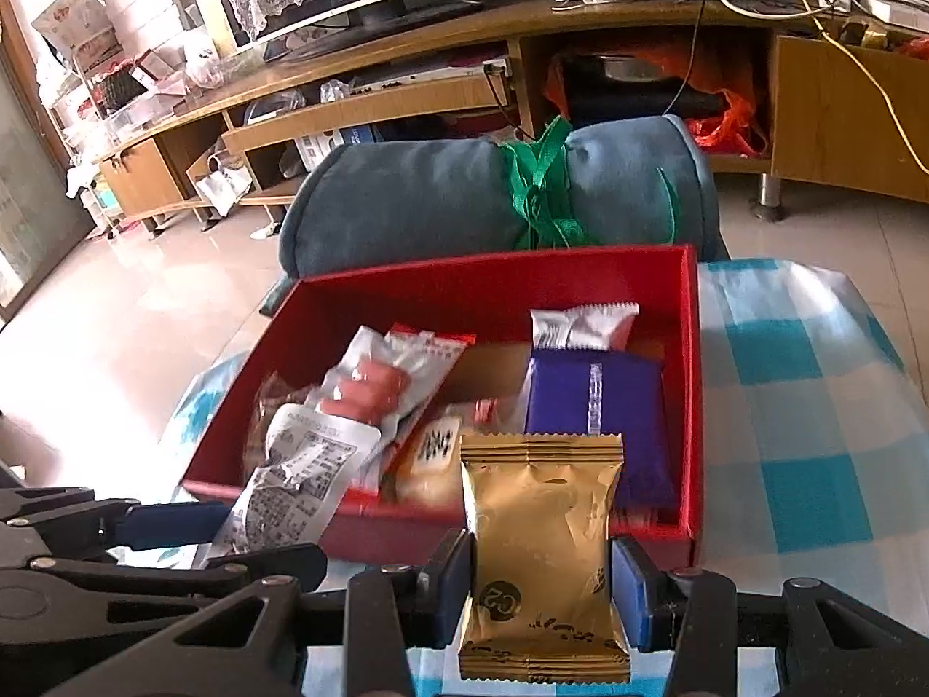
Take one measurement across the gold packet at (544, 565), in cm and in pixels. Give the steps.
True size ≈ 6.6 cm
Edges: (544, 682), (545, 435)
Size in pixels = √((545 − 544)² + (682 − 435)²) = 247 px
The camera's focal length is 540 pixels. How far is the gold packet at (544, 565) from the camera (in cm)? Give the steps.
Distance = focal length × true size / size in pixels = 540 × 6.6 / 247 = 14.4 cm
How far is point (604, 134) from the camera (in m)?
0.44
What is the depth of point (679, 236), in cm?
38.4
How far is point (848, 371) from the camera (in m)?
0.30
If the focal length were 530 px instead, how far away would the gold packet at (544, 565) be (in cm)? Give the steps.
Distance = focal length × true size / size in pixels = 530 × 6.6 / 247 = 14.2 cm
